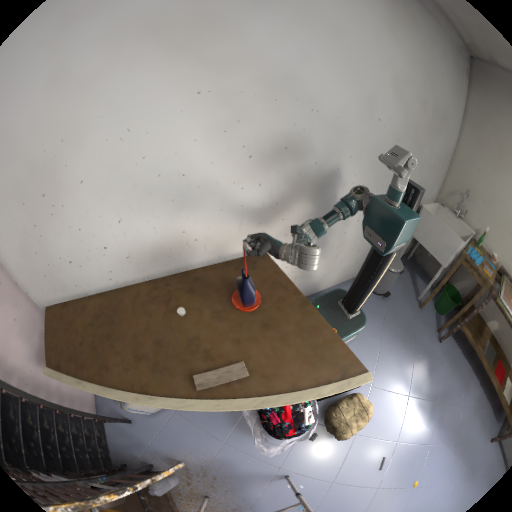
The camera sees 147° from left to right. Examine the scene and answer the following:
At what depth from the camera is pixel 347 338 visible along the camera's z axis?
120.9cm

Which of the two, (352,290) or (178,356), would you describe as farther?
(352,290)

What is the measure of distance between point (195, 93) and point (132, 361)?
1030mm

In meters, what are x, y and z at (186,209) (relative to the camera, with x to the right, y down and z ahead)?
(-0.289, -0.193, 0.780)

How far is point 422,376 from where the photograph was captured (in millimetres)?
1055

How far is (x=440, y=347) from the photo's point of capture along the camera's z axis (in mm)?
1203

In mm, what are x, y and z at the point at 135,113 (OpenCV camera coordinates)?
(-395, -468, 452)

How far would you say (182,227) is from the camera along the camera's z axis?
2.721 ft

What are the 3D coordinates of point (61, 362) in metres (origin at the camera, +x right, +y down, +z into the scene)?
(-0.947, 0.518, 0.534)

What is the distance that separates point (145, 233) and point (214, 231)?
31.9 centimetres

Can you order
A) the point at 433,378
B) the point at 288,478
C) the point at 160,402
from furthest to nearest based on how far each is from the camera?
the point at 433,378 > the point at 288,478 > the point at 160,402

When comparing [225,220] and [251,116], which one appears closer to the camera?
[251,116]

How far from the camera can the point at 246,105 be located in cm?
57.3

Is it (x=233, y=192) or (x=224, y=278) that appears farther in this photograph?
(x=224, y=278)

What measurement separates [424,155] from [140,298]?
217.8 centimetres

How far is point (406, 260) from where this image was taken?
2.06 meters

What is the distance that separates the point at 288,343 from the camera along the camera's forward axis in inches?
28.93

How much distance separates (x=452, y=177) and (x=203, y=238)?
2513mm

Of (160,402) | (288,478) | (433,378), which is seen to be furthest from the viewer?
(433,378)

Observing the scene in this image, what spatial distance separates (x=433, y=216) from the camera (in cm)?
127.2

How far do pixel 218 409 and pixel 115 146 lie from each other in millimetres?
970

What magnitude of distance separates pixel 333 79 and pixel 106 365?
1551 millimetres

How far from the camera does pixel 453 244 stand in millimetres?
1122
